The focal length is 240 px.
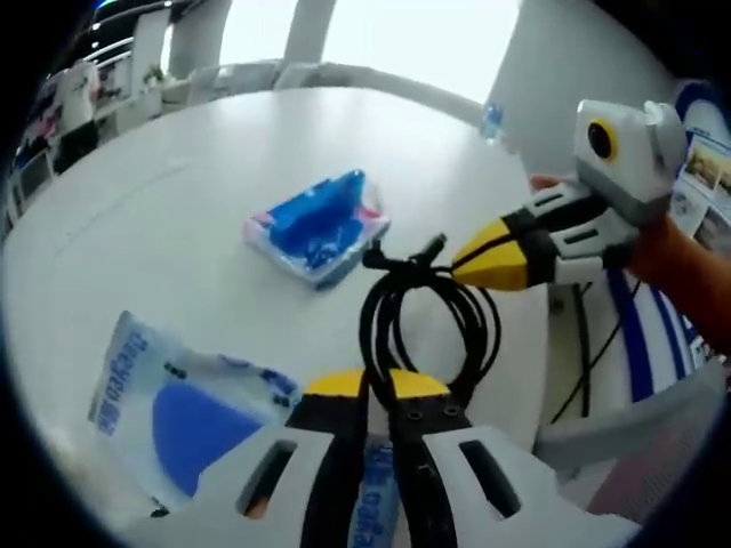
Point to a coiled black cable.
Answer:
(428,315)

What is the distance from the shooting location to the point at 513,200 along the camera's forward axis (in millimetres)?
479

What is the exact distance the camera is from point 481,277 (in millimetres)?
138

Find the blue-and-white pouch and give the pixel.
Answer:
(171, 400)

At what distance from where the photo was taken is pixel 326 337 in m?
0.171

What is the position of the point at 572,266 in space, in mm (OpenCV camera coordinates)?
(111, -1, 103)

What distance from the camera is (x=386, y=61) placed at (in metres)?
1.663

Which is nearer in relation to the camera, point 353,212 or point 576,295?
point 353,212

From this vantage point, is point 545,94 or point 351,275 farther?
point 545,94

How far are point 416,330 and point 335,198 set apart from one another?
145mm

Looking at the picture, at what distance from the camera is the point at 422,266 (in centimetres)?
15.7

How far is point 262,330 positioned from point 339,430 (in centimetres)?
12.3

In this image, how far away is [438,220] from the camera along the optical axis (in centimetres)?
31.7

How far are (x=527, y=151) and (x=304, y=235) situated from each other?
2.125 m

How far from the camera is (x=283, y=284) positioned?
0.192 m

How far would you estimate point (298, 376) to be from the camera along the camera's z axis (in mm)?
145

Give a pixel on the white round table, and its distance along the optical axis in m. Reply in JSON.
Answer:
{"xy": [171, 217], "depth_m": 0.206}

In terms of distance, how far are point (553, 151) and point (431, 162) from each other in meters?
1.798

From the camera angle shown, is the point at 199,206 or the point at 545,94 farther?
the point at 545,94

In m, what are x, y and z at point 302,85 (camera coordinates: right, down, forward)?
(-0.434, -1.088, 1.090)
